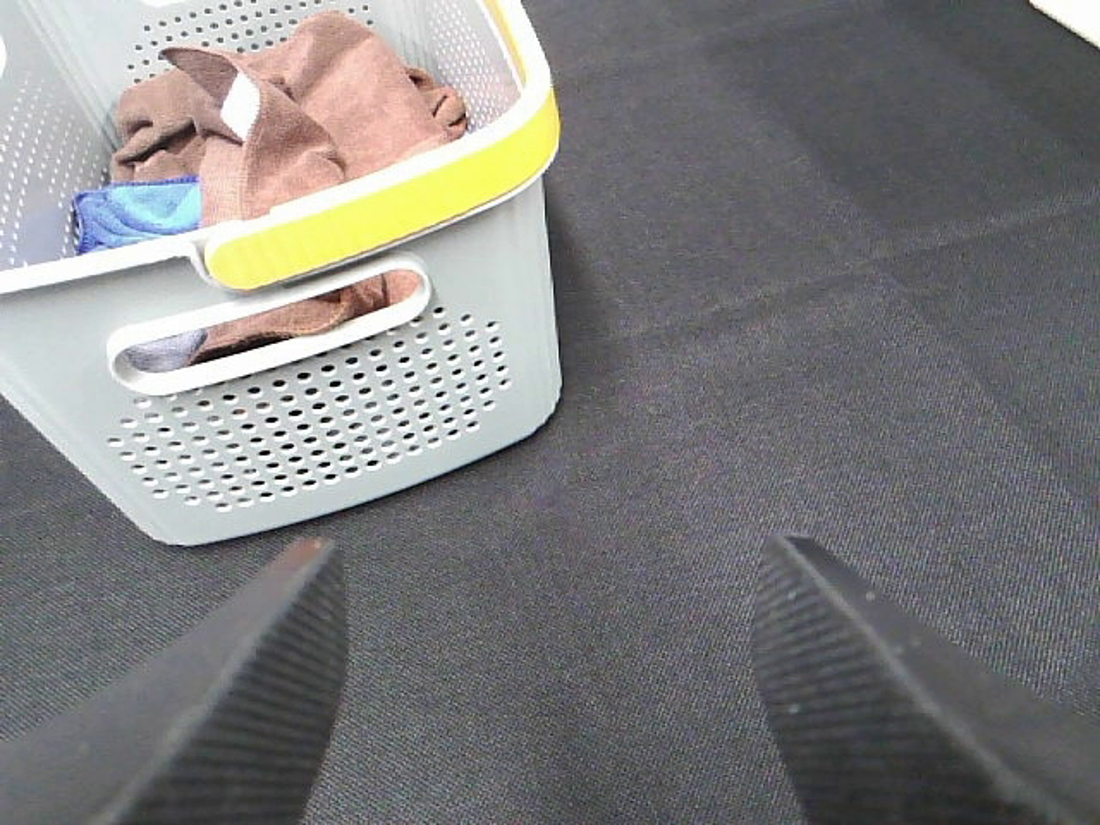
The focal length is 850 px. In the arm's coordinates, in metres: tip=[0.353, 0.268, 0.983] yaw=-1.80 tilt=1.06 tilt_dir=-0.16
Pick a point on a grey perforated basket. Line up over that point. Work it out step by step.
Grey perforated basket: pixel (346, 432)
Going straight down, the gripper lands: below the image
Error right in the image ≈ -0.111 m
Error up in the image ≈ 0.173 m
Image right, in the arm's axes = (cos(yaw), sin(yaw)) = (cos(-1.80), sin(-1.80)) = (-0.227, -0.974)
Image up, in the arm's axes = (-sin(yaw), cos(yaw)) = (0.974, -0.227)
Move = error right × image right + error up × image up = -0.111 × (-0.227, -0.974) + 0.173 × (0.974, -0.227) = (0.194, 0.069) m
New position = tip + move = (0.353, 0.268) + (0.194, 0.069) = (0.547, 0.337) m
Length of the move = √(0.194² + 0.069²) = 0.206 m
Lined up to begin with (within 0.02 m)? 0.206 ≥ 0.02, so no
